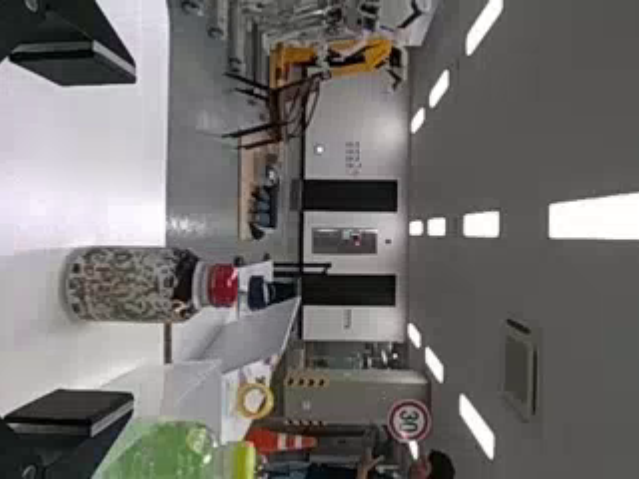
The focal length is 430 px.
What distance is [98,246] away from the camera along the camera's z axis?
0.380 meters

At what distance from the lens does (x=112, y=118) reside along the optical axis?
0.431 m

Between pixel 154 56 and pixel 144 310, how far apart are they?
0.329 m

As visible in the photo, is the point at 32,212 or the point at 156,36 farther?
the point at 156,36

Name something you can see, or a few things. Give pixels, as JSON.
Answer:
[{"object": "green bottle", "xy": [162, 452]}]

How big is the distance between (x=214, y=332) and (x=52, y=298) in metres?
0.868

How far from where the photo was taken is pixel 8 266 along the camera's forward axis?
0.991 ft

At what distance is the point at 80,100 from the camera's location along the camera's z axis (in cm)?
37.9

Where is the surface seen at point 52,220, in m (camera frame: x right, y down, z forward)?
(-0.207, -0.015, 0.345)

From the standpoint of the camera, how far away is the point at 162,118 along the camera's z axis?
1.811ft

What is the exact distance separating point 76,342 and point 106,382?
68mm

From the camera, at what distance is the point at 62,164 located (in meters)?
0.355

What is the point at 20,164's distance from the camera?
31.0cm

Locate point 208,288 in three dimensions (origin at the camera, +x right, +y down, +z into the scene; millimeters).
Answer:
(-92, 41, 366)

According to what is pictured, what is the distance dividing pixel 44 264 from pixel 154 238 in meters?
0.201

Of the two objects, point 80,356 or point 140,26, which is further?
point 140,26

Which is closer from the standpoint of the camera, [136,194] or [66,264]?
[66,264]

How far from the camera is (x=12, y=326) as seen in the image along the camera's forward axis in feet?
1.004
